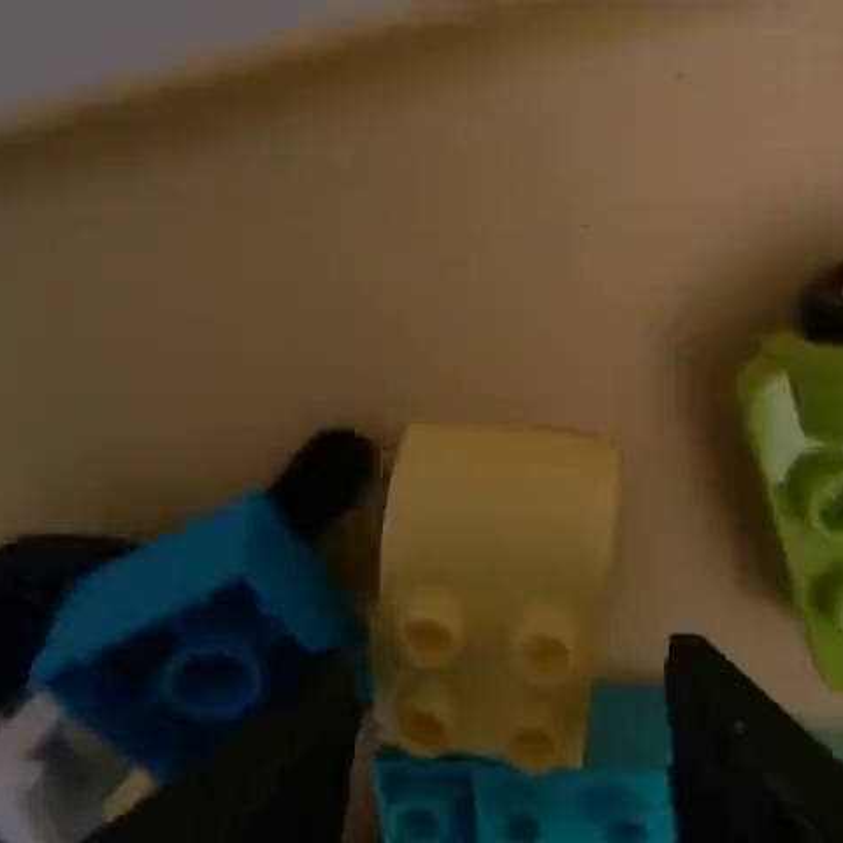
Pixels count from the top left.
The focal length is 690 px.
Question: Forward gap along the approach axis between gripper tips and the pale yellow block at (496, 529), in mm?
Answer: 7 mm

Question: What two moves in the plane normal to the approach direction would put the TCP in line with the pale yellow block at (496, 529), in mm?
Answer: left 2 mm, up 20 mm

